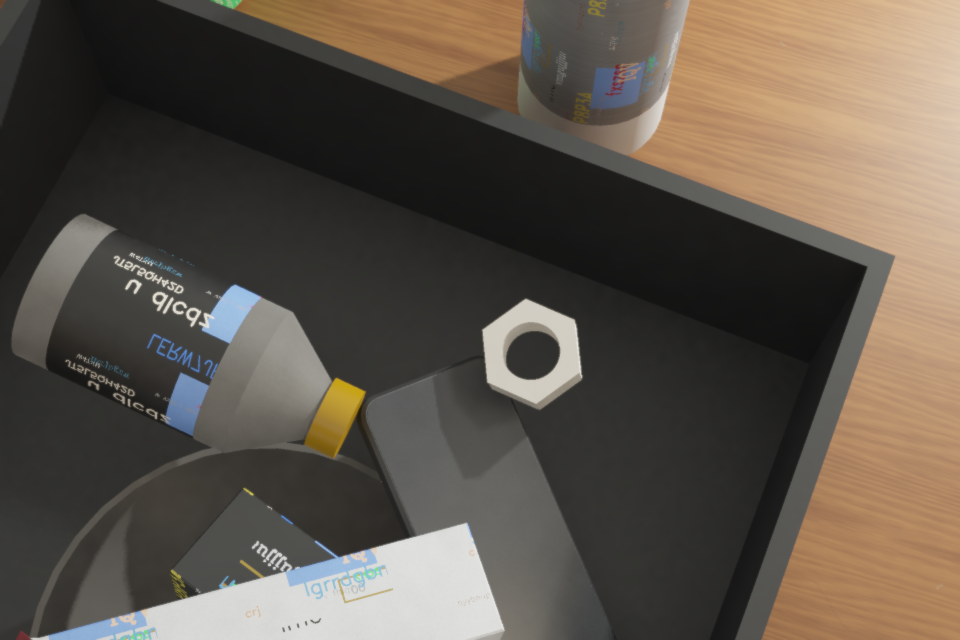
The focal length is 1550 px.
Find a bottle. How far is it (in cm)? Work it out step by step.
Position in the image: (178, 344)
Edge pixels: (33, 276), (350, 426)
Apparent span = √((350 − 33)² + (426 − 276)²) = 351 px
Physical span ≈ 13.5 cm
Depth = focal length × physical span ÷ apparent span = 1550 × 13.5 ÷ 351 = 59.6 cm
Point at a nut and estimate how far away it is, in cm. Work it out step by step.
Position in the image: (522, 323)
Edge pixels: (526, 299), (537, 408)
Apparent span = √((537 − 526)² + (408 − 299)²) = 110 px
Physical span ≈ 4.6 cm
Depth = focal length × physical span ÷ apparent span = 1550 × 4.6 ÷ 110 = 64.8 cm
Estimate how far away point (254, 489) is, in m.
0.69
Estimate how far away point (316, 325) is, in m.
0.76
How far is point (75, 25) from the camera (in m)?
0.74
